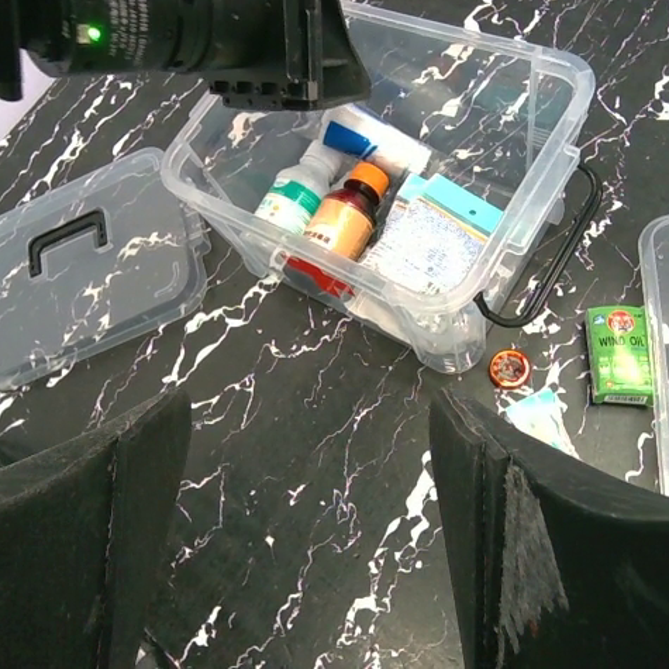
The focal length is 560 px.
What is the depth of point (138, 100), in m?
0.55
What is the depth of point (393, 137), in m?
0.41
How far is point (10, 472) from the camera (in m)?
0.09
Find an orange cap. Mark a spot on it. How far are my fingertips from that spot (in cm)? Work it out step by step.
Where the fingertips would meet: pixel (308, 398), depth ≈ 14.9 cm
Orange cap: pixel (364, 172), depth ≈ 40.3 cm
Forward = object depth - fingertip depth = 40.3 - 14.9 = 25.4 cm
Right of the fingertips ≈ 2.6 cm
Down from the fingertips ≈ -13.6 cm
Straight-line distance = √(forward² + right² + down²) = √(25.4² + 2.6² + (-13.6)²) = 28.9 cm
